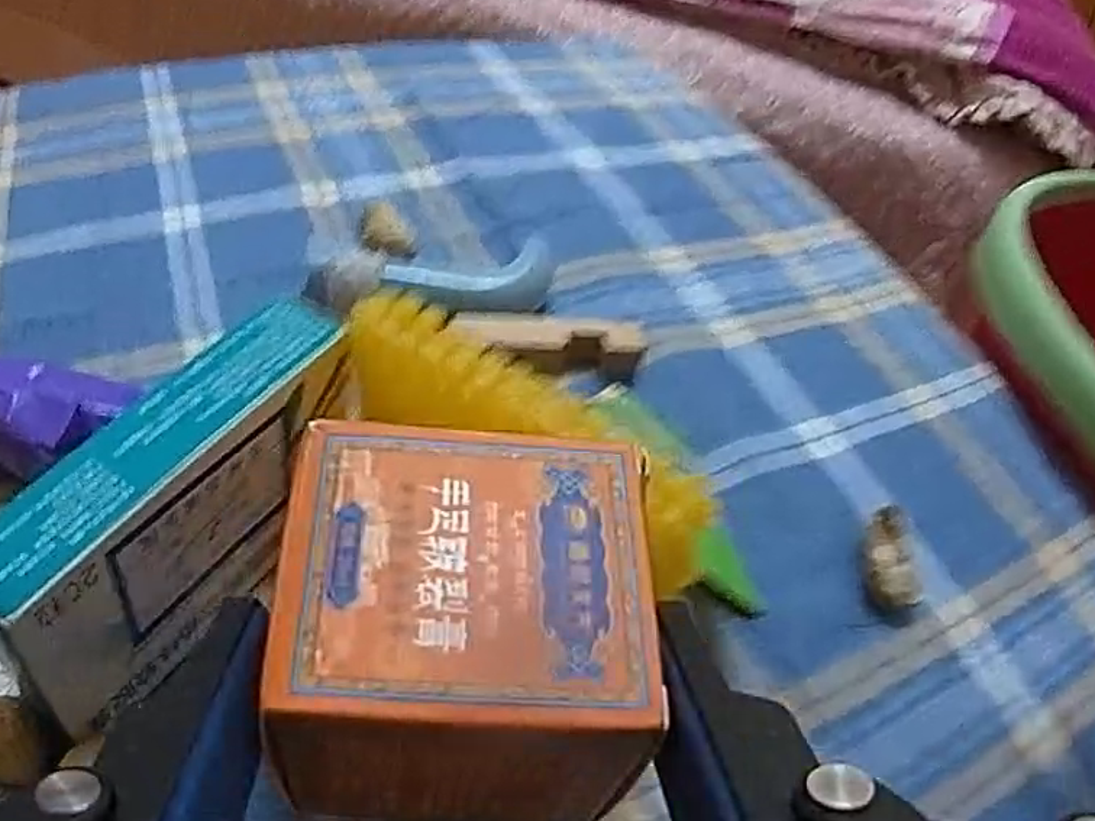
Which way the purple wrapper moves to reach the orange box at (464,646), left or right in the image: right.
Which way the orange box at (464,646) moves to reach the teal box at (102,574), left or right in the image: left.
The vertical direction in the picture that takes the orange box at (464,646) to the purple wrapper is up.
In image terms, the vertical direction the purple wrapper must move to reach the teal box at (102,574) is down.
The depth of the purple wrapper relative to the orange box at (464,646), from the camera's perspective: farther.
